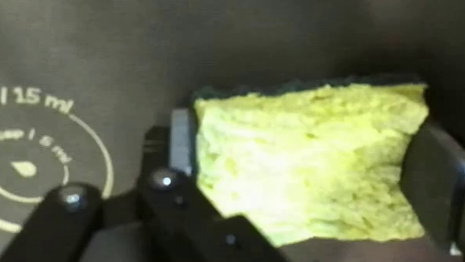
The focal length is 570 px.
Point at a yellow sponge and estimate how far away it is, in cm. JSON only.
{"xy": [305, 131], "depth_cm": 15.4}
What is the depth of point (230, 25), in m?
0.159
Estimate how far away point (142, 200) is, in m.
0.119
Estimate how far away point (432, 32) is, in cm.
15.6
